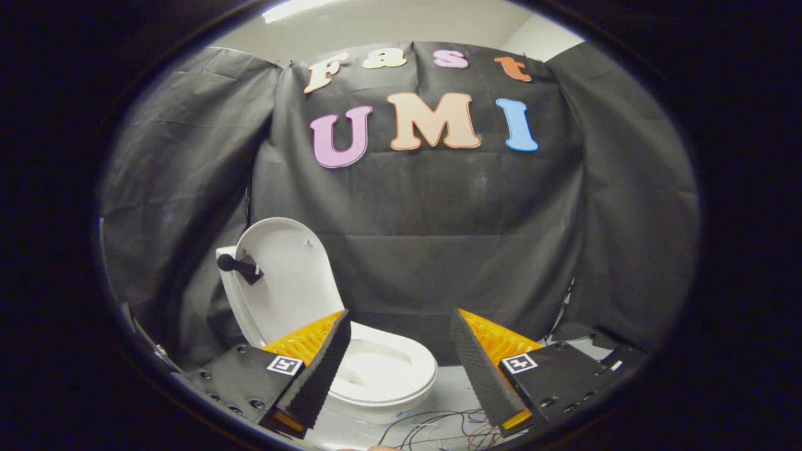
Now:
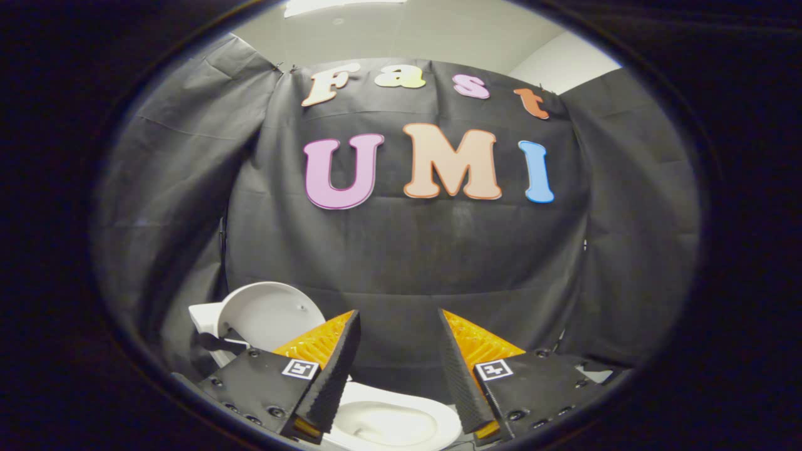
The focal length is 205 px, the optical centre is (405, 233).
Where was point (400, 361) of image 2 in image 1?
[399, 304]
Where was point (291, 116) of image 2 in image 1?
[296, 102]
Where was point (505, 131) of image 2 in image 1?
[484, 92]
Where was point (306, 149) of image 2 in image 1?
[312, 125]
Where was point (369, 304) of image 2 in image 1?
[370, 245]
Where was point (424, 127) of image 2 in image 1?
[405, 95]
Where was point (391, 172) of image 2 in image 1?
[380, 133]
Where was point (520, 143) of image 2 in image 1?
[498, 100]
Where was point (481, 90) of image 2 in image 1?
[460, 61]
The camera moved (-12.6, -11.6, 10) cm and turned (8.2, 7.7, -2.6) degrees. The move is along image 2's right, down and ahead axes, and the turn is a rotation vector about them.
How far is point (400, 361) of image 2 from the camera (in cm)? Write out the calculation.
Match in image 1: (399, 304)
Lens distortion: too large to triangulate
Estimated depth ≈ 63.6 cm
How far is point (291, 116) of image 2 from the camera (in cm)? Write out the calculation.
Match in image 1: (296, 102)
Lens distortion: too large to triangulate
Estimated depth ≈ 66.3 cm
